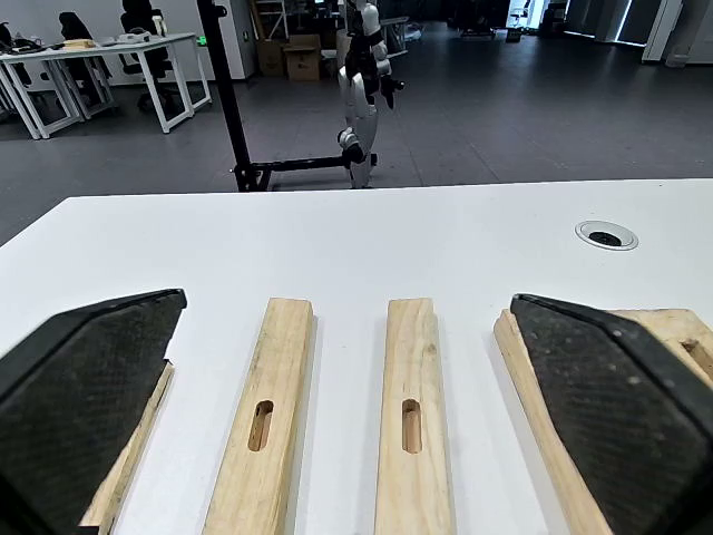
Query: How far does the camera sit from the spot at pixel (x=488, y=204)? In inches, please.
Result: 16.9 inches or so.
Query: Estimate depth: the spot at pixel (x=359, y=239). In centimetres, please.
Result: Somewhere near 38.0 centimetres.
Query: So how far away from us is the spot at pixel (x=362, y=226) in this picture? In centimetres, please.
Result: Looks like 40.0 centimetres.
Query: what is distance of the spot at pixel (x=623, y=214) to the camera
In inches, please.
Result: The camera is 15.9 inches from the spot at pixel (x=623, y=214).
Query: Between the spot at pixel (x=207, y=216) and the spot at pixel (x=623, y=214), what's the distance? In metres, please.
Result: approx 0.508 metres
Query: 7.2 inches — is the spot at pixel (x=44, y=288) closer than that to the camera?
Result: No
